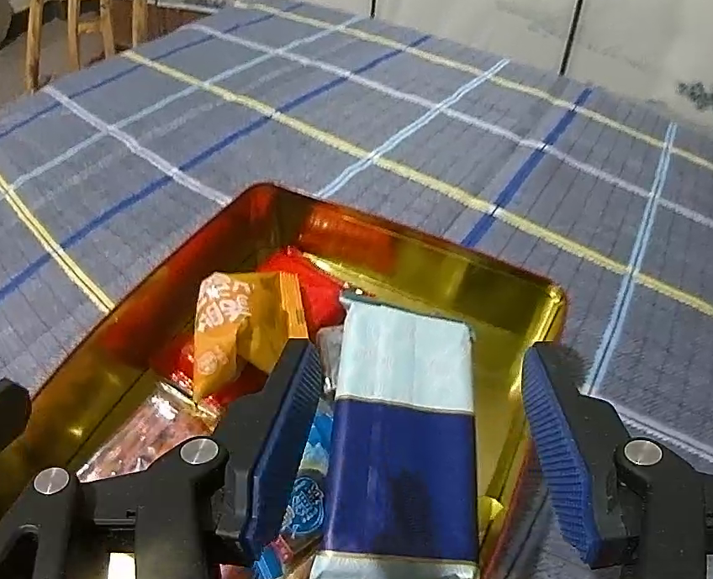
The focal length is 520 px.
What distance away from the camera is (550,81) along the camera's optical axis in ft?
1.67

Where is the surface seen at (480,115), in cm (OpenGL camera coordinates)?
(11.1, 15.6, -44.0)

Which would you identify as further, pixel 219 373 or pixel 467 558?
pixel 219 373

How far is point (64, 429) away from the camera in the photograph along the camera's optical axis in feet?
0.65

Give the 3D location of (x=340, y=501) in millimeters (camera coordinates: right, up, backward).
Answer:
(-7, -71, -163)

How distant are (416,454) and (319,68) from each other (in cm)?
43.1

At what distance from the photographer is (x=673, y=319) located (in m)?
0.28

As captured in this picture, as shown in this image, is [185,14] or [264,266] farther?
[185,14]

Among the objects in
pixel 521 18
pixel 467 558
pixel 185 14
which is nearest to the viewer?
pixel 467 558

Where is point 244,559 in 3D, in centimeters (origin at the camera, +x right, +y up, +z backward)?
(-1.9, -4.3, -7.3)

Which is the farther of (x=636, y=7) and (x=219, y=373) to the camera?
(x=636, y=7)

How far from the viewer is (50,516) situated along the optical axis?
6.6 centimetres

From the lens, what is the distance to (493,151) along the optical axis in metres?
0.40

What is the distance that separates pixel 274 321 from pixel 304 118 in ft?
0.82

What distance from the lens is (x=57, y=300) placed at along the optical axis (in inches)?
10.75

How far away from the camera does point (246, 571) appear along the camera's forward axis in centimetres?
16.5

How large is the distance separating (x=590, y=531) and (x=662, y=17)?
1044mm

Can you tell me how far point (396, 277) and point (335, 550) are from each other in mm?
160

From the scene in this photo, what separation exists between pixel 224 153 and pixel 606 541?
373 millimetres

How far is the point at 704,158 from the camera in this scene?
0.42m

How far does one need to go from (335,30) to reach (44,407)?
55.0 centimetres

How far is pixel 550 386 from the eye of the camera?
0.10 m

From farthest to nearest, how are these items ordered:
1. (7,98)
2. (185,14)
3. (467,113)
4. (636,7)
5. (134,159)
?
(7,98), (185,14), (636,7), (467,113), (134,159)
